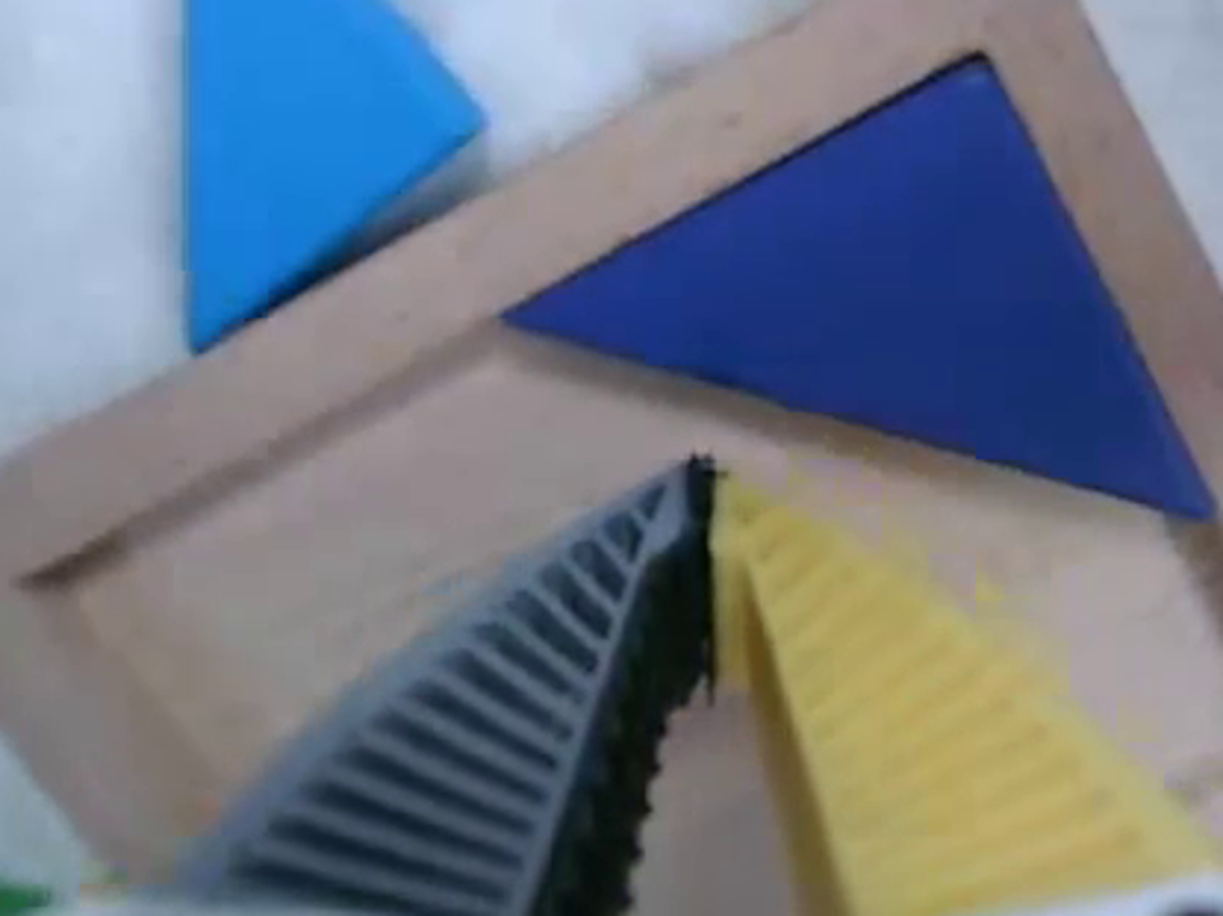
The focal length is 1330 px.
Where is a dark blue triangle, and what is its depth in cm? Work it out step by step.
Location: (879, 290)
Endpoints: (856, 423), (956, 63)
Apparent size = sqrt((956 - 856)^2 + (423 - 63)^2) = 374 px
Physical size: about 3.3 cm
Depth = focal length * physical size / apparent size = 1330 * 3.3 / 374 = 11.7 cm
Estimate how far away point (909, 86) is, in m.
0.11
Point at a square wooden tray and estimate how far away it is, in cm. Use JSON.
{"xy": [1141, 181], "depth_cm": 11.6}
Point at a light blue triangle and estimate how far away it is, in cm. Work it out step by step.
Location: (287, 80)
Endpoints: (182, 75), (447, 73)
Apparent size = sqrt((447 - 182)^2 + (75 - 73)^2) = 265 px
Physical size: about 2.2 cm
Depth = focal length * physical size / apparent size = 1330 * 2.2 / 265 = 11.0 cm
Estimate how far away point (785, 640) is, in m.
0.10
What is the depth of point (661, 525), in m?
0.12
